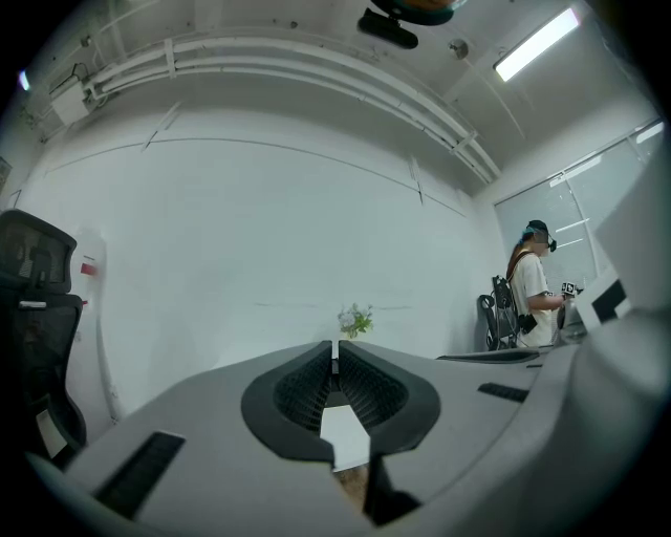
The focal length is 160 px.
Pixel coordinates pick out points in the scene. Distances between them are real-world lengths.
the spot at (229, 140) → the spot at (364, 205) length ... 111.4 cm.
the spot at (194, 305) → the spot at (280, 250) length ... 52.7 cm.
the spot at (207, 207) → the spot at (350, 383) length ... 105.2 cm.
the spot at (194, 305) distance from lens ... 61.3 cm.
